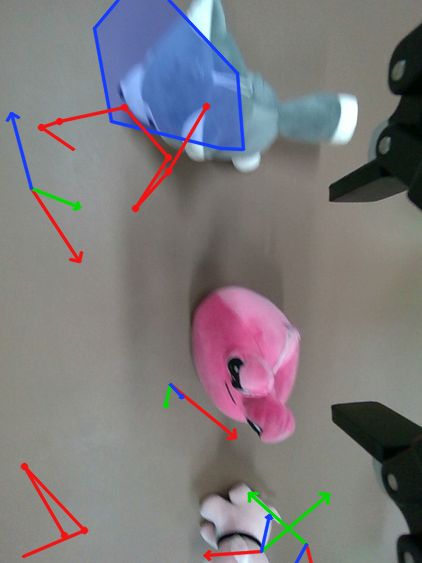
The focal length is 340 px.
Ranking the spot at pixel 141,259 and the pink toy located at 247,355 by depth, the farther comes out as the spot at pixel 141,259.
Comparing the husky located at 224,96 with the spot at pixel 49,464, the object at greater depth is the spot at pixel 49,464.
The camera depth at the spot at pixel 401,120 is 4 inches.
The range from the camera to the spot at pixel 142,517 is 22 inches.
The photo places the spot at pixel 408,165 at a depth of 4 inches.
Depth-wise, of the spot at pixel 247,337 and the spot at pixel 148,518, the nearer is the spot at pixel 247,337.
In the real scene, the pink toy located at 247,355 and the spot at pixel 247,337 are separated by 1 inch, point to point.
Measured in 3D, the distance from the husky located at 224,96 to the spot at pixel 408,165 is 11 inches.
